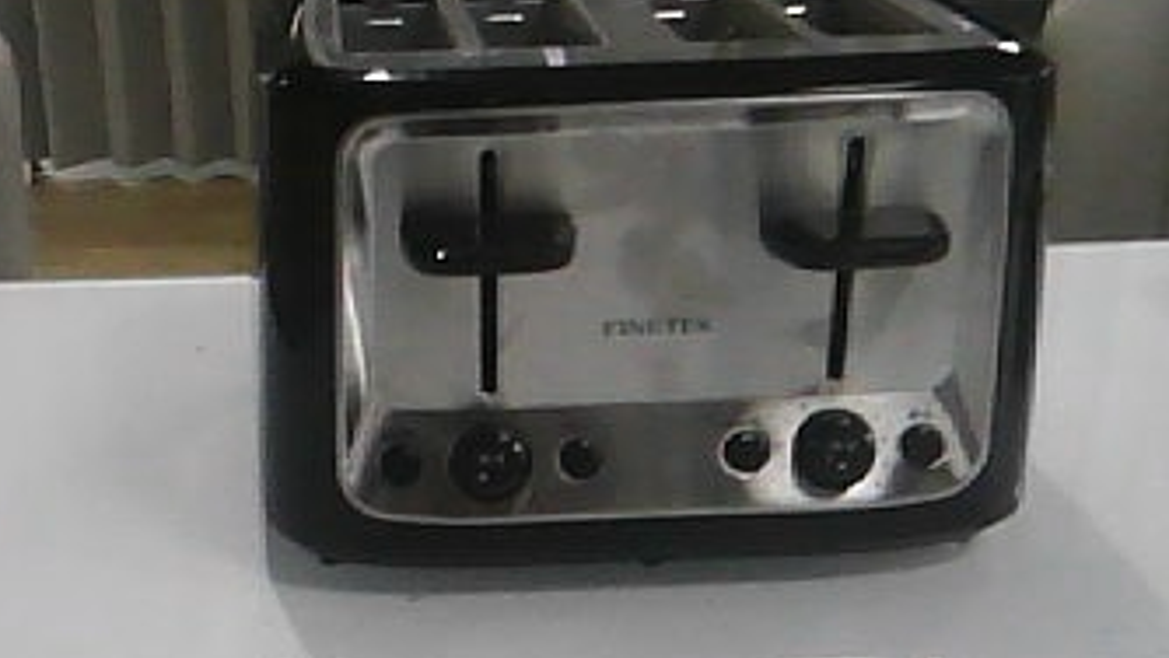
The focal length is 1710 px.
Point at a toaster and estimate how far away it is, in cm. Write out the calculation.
Location: (652, 250)
Opposite edges: (264, 262), (1037, 262)
Span in the image = 1037 - 264 = 773 px
Real span ≈ 24.9 cm
Depth = focal length × real span / span in the image = 1710 × 24.9 / 773 = 55.1 cm
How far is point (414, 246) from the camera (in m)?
0.530
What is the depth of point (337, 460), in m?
0.570
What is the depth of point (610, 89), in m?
0.525
